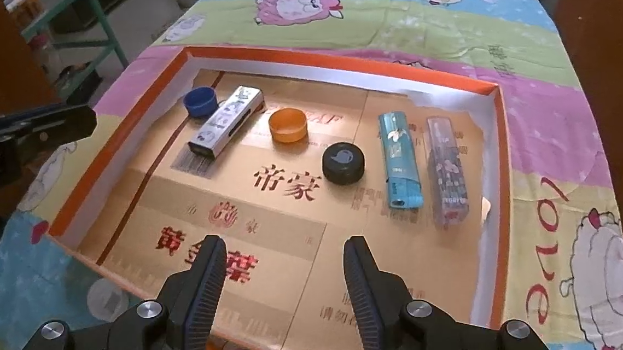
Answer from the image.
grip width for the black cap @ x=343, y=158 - 2.9 cm
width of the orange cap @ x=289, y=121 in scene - 2.9 cm
